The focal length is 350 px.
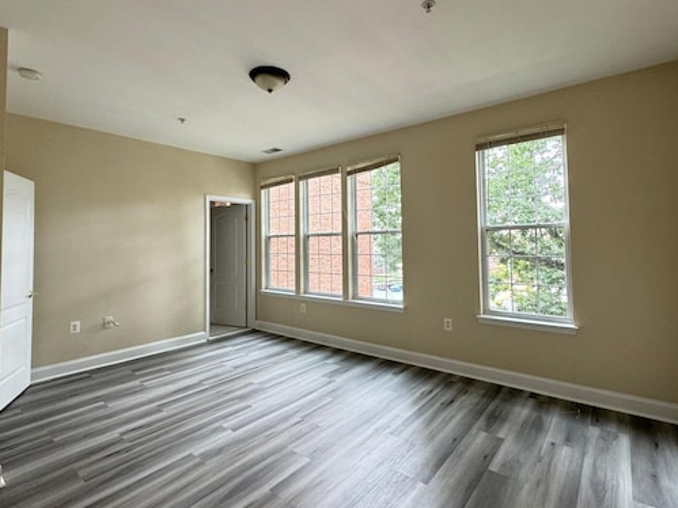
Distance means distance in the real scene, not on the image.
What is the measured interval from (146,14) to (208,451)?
8.93ft

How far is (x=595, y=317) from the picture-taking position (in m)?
2.90

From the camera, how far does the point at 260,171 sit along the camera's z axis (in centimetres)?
554

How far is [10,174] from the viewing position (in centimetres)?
287

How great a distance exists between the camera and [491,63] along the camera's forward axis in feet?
8.22

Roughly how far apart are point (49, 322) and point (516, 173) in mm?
4932

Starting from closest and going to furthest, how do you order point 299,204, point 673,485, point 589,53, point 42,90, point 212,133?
point 673,485 → point 589,53 → point 42,90 → point 212,133 → point 299,204

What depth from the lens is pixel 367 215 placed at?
173 inches

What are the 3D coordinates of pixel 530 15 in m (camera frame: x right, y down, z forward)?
(1.14, -1.42, 1.97)

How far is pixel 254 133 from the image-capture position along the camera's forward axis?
13.3 ft

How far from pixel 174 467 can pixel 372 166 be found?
3.43 metres

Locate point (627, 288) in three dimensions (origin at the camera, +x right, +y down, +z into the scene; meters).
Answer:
(2.27, 0.26, 2.77)

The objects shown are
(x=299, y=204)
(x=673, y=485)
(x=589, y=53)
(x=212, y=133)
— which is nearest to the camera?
(x=673, y=485)

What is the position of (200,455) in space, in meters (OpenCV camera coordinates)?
(-0.89, 1.28, 2.32)

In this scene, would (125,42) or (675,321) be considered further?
(675,321)

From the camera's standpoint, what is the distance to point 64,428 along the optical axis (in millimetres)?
2663

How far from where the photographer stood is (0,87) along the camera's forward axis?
6.52 ft

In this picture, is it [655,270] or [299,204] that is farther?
[299,204]

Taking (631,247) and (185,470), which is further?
(631,247)

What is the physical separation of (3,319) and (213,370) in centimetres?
184

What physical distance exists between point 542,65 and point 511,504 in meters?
2.88

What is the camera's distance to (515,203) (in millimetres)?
3270

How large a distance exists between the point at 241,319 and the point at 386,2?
4.99m
